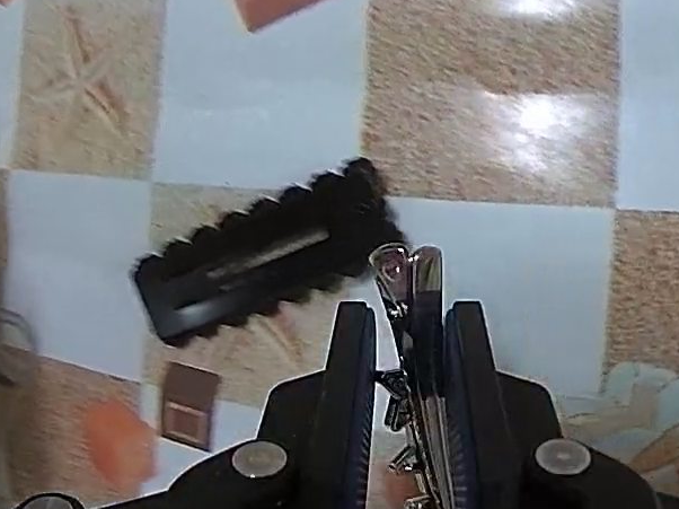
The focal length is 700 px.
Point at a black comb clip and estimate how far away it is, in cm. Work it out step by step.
Location: (293, 245)
Opposite edges: (247, 208), (287, 301)
Apparent span = sqrt((287 - 247)**2 + (301 - 208)**2) = 101 px
Real span ~ 2.8 cm
Distance = focal length * real span / apparent span = 700 * 2.8 / 101 = 19.4 cm
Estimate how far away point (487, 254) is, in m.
0.174
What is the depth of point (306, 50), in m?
0.191
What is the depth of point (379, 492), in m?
0.174
